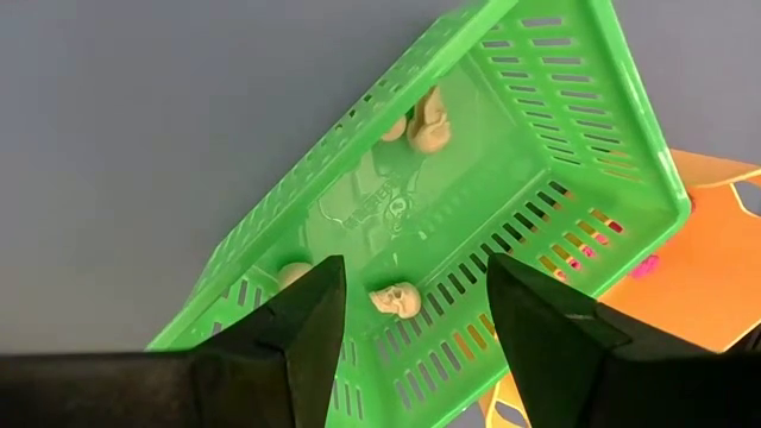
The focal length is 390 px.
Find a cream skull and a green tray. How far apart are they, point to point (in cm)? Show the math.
Cream skull: at (397, 299), depth ≈ 17.4 cm
Green tray: at (551, 188), depth ≈ 17.4 cm
Gap in the image plane ≈ 8.5 cm
Depth gap = 17.4 - 17.4 = 0.0 cm
Total distance = √(gap in the image plane² + depth gap²) = √(8.5² + 0.0²) = 8.5 cm
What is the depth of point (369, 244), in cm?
16.9
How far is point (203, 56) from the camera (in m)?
0.122
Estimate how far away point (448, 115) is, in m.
0.153
